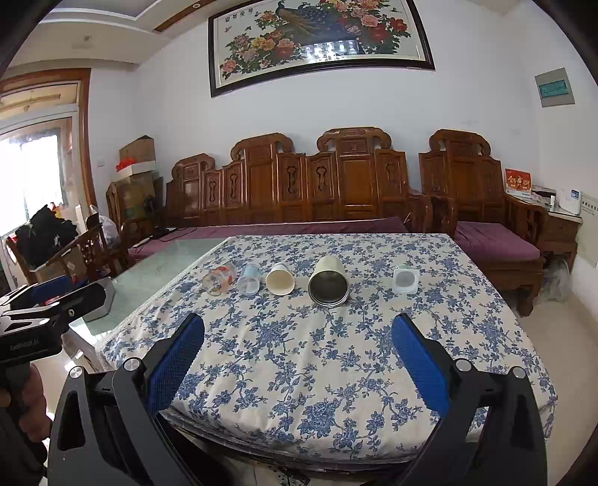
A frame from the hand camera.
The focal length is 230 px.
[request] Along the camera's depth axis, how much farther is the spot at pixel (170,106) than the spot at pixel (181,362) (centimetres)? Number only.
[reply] 163
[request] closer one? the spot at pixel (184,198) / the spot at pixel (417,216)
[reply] spot at pixel (417,216)
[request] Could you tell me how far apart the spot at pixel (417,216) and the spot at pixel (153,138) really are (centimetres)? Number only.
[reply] 254
